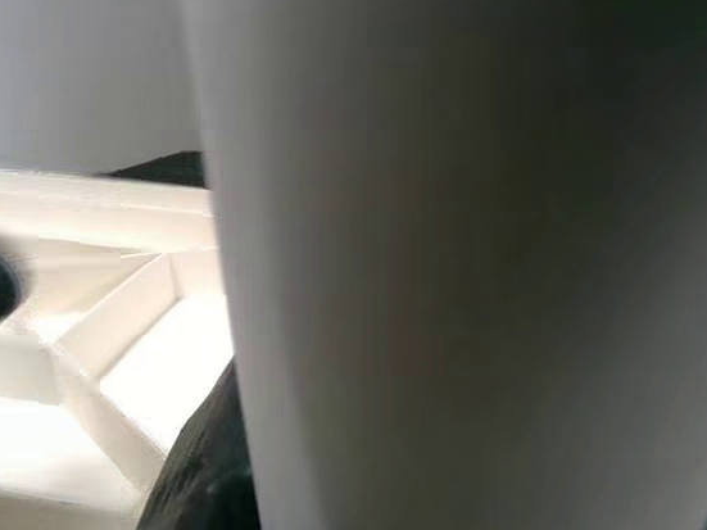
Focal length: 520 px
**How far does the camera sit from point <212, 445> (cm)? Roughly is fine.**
approximately 7 centimetres

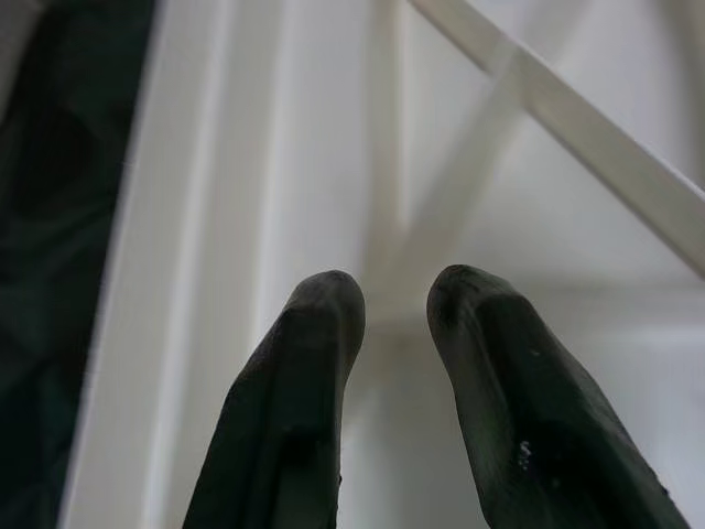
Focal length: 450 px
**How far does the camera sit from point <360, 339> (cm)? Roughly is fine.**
approximately 10 centimetres

